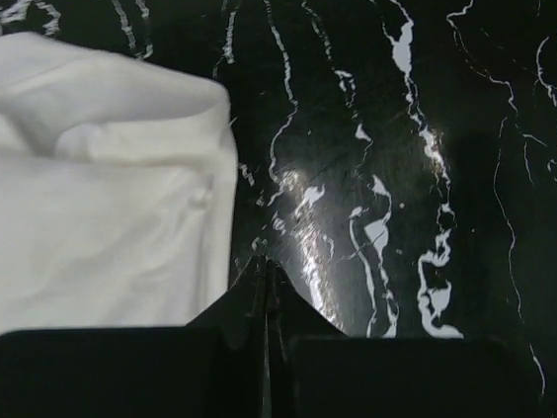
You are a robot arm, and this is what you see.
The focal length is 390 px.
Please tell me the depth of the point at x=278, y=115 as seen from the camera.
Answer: Roughly 0.226 m.
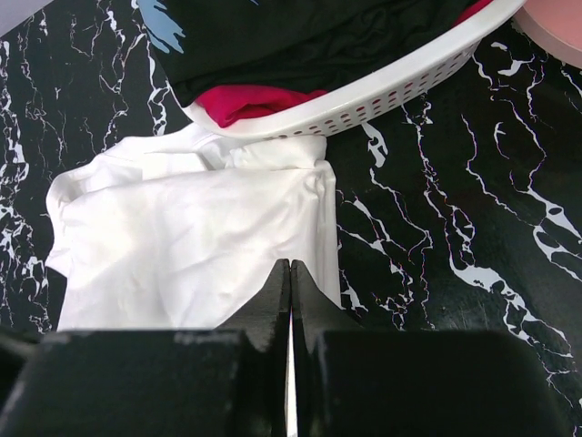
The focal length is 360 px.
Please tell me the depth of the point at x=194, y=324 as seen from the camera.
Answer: Roughly 0.259 m.
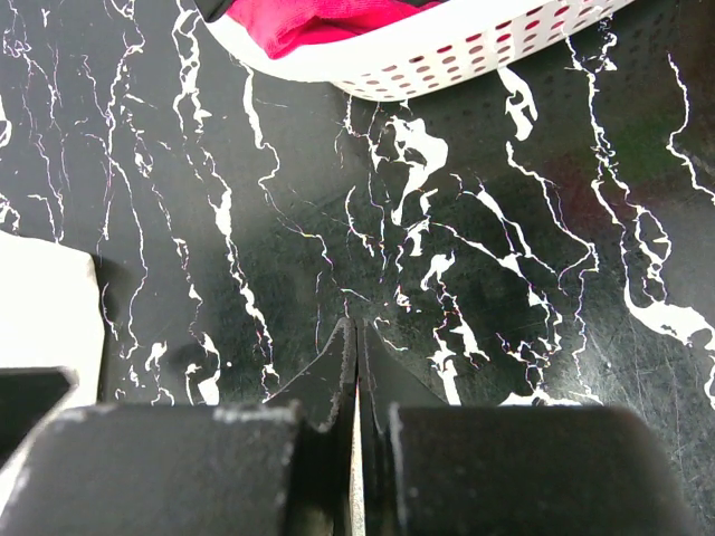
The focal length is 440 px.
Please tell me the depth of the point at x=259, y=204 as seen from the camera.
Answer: Roughly 0.262 m.
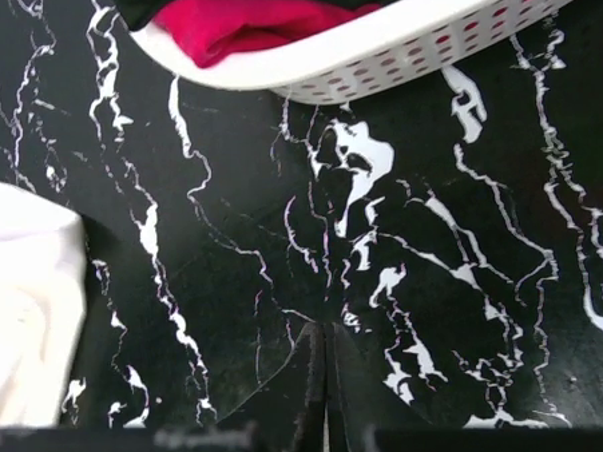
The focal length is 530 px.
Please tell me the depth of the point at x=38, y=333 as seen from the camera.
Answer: Roughly 0.302 m.
